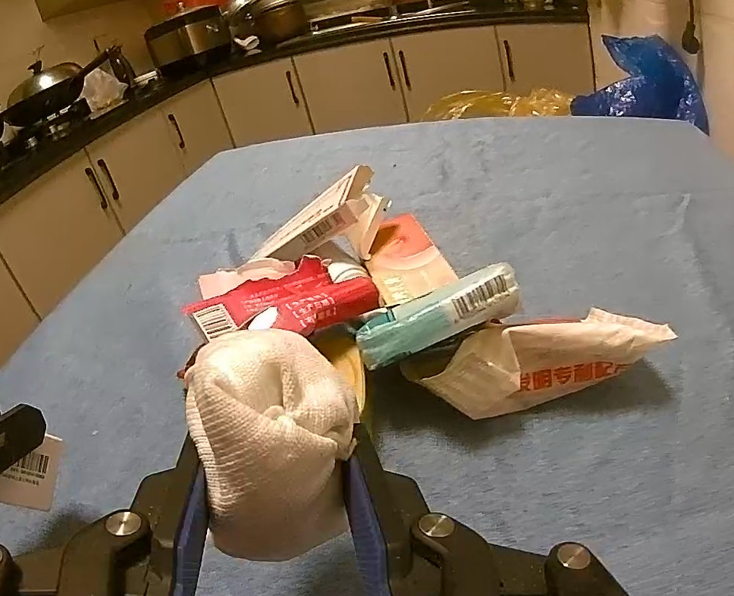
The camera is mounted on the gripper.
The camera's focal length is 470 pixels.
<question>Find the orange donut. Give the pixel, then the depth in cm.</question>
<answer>not in frame</answer>
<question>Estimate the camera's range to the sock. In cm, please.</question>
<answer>9.5</answer>
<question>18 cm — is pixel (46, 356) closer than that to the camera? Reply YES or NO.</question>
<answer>NO</answer>
